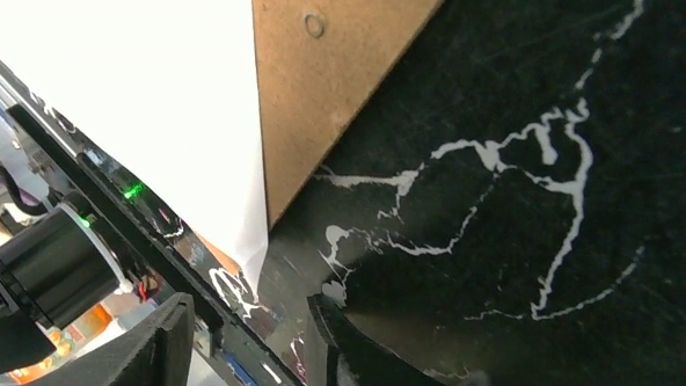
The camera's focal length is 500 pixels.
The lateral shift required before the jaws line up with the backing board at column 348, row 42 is 2 cm right.
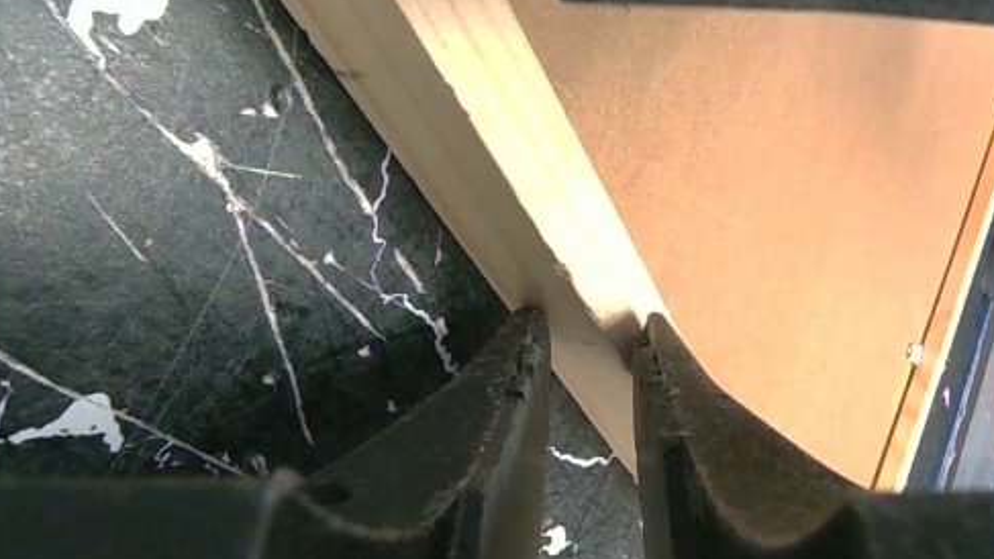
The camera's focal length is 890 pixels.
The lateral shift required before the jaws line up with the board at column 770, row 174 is 4 cm right.
